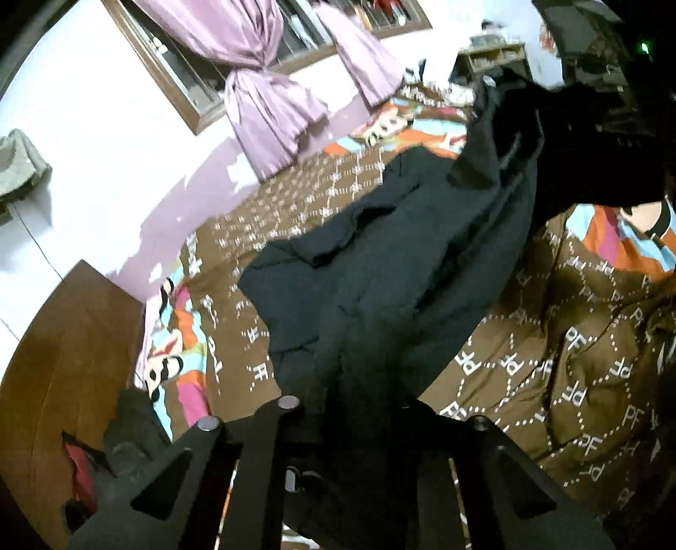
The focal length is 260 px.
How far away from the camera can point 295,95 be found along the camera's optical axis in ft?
3.312

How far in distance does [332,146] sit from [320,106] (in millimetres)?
281

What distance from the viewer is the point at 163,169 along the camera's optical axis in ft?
3.098

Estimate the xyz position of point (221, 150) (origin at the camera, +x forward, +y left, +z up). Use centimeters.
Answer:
(104.7, 57.4, 65.8)

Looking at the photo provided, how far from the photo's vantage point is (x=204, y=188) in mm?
1092

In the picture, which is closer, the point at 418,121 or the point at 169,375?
the point at 169,375

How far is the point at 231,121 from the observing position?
3.124ft

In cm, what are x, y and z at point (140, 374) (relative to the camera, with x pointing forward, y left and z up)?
(73.9, 76.4, -34.2)

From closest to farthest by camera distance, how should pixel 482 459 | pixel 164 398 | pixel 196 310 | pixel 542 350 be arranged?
1. pixel 482 459
2. pixel 542 350
3. pixel 164 398
4. pixel 196 310

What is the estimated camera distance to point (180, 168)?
0.987m

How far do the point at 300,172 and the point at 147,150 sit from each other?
0.784 metres

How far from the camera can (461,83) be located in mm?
1030

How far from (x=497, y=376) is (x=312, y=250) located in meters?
0.360

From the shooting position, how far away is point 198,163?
1019 mm

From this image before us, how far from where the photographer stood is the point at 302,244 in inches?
18.93

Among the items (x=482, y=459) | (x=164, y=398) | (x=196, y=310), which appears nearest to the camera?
(x=482, y=459)

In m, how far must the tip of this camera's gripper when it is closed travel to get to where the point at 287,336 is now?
0.245

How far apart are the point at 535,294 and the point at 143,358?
1255 mm

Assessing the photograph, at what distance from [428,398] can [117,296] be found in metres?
1.387

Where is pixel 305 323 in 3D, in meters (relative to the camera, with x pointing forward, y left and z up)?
(0.365, 0.049, -0.054)

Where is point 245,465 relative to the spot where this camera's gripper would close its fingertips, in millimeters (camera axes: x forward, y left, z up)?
(-80, 23, -10)

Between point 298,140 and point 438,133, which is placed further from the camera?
point 298,140

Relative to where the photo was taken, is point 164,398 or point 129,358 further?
point 129,358

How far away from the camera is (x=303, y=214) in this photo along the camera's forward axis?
704mm

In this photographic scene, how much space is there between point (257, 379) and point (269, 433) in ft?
1.205

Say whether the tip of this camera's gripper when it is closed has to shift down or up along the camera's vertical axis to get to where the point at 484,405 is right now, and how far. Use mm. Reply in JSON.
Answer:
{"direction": "down", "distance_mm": 116}

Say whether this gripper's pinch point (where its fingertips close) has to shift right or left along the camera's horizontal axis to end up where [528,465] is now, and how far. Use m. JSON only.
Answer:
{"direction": "right", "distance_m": 0.051}
